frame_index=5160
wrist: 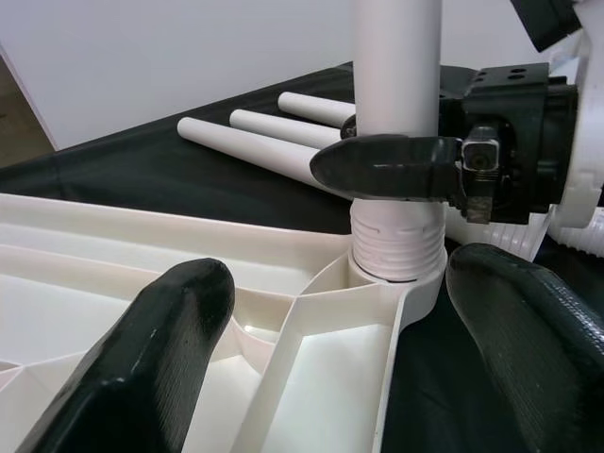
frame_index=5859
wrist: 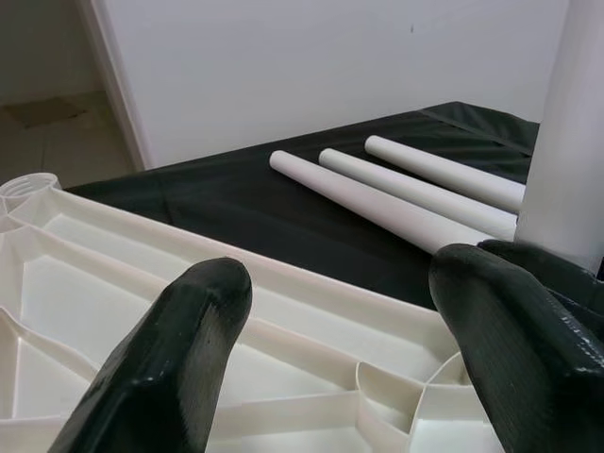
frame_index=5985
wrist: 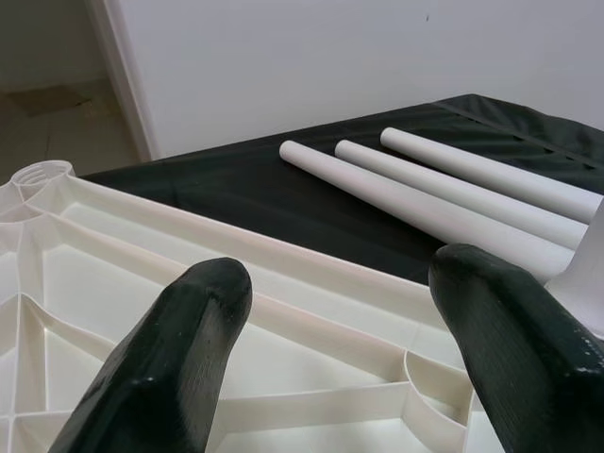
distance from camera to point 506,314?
68 millimeters
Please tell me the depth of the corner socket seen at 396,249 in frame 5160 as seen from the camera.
201 millimeters
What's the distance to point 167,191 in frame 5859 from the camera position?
475 millimeters
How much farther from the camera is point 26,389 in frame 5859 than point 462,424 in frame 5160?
58 millimeters
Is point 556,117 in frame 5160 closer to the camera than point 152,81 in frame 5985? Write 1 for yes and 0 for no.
1
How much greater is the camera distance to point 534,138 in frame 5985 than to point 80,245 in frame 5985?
216 millimeters
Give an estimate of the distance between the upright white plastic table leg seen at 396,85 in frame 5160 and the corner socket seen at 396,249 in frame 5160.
83 millimeters
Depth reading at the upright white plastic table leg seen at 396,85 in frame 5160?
156 millimeters
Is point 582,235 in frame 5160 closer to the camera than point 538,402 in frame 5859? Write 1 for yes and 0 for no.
0
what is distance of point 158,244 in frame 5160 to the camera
303 millimeters
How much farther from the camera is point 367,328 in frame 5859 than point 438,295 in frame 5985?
159 millimeters
